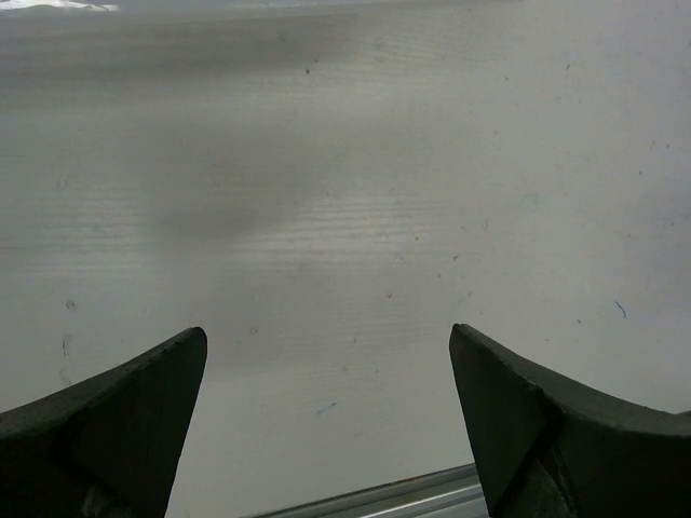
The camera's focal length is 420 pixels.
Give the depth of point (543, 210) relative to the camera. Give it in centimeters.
28.4 centimeters
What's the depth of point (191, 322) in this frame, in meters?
0.230 meters
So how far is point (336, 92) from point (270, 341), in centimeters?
14.4 centimeters
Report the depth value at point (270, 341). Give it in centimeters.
25.0 centimeters
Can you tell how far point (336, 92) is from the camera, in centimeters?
21.3 centimeters
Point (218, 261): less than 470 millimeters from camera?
yes
